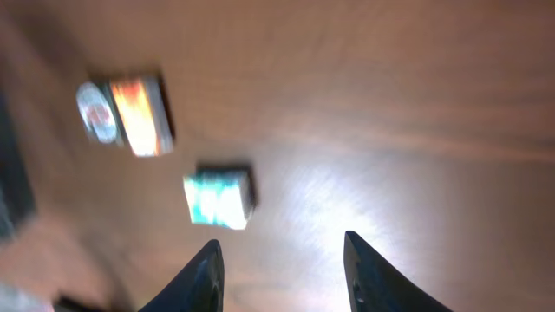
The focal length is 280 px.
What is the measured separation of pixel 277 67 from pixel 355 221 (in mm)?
166

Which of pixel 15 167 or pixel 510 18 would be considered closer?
pixel 510 18

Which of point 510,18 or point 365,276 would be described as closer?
point 365,276

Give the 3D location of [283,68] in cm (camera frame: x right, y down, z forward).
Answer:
(0.8, -7.8, 25.7)

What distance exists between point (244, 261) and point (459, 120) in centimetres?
27.9

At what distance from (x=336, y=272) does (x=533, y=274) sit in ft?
0.55

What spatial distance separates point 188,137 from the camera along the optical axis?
32.6 centimetres

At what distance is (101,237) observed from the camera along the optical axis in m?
0.47

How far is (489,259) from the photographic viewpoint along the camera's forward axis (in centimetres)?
24.0

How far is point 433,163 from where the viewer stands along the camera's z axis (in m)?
0.23

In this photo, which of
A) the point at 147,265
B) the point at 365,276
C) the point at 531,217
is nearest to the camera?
the point at 365,276

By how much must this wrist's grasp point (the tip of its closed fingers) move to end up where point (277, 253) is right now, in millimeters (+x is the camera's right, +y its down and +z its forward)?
(3, 81, 235)

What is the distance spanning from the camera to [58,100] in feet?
1.31

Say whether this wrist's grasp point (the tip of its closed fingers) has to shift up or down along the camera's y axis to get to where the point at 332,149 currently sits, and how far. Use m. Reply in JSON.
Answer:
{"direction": "up", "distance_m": 0.040}

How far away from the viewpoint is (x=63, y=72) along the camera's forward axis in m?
0.37

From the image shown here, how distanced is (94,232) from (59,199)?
0.289 ft

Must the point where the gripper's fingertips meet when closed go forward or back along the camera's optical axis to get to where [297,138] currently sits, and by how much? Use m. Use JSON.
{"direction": "forward", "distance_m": 0.179}

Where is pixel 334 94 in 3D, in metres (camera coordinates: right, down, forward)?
(0.052, -0.053, 0.247)

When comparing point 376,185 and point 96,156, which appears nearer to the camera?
point 376,185

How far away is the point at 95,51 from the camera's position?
340 millimetres

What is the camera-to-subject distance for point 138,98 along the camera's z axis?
296 mm

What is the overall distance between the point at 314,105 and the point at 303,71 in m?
0.03

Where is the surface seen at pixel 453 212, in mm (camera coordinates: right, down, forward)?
(153, 50, 239)

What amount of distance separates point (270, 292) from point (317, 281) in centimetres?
7.0

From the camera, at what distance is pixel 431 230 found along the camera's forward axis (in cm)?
25.1

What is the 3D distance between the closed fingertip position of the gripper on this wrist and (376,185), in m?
0.19

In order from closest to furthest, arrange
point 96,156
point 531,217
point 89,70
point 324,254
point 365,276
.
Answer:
point 365,276 → point 531,217 → point 324,254 → point 89,70 → point 96,156
